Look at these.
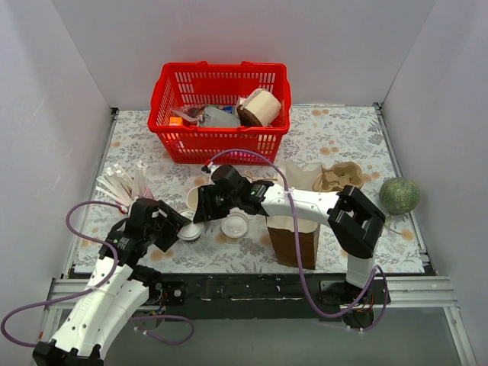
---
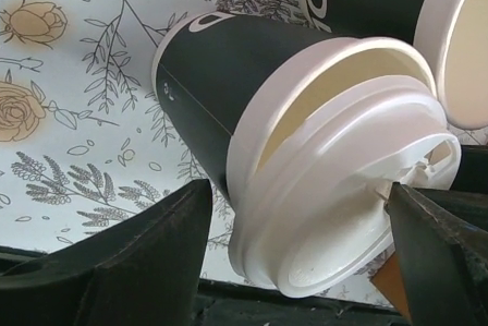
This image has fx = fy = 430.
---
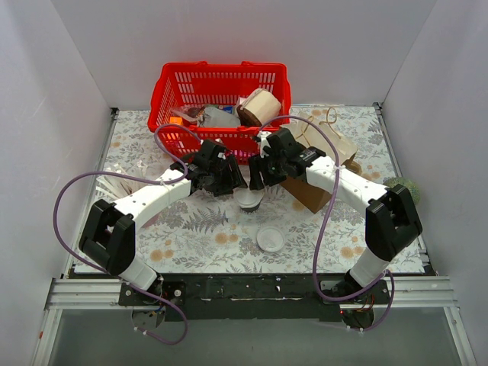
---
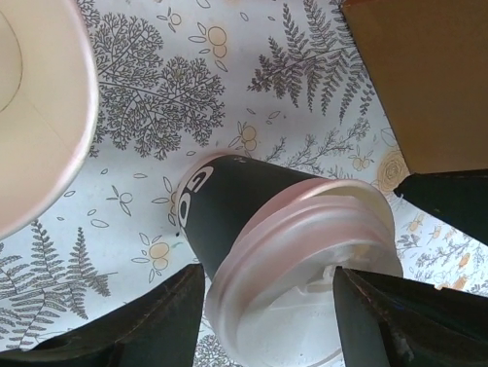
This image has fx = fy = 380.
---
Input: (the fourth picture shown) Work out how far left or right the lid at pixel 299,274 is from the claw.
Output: 12 mm right
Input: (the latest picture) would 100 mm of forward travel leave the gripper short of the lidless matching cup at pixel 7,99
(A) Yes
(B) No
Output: B
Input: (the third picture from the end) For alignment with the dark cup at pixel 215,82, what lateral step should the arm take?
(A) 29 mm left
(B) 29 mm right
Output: A
